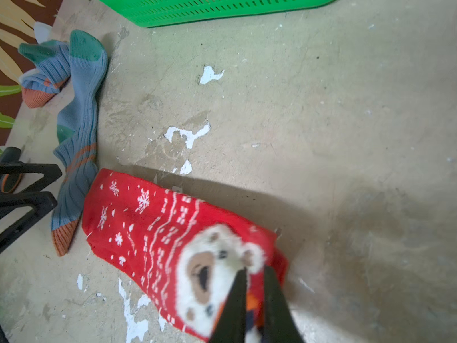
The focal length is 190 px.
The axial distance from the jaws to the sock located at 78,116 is twenty-four centimetres.
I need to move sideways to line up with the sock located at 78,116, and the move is twenty-eight centimetres to the left.
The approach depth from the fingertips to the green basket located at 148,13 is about twenty-three centimetres.
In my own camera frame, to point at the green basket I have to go up.
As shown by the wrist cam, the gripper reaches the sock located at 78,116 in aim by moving up.
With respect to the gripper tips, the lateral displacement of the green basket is thirteen centimetres to the left.
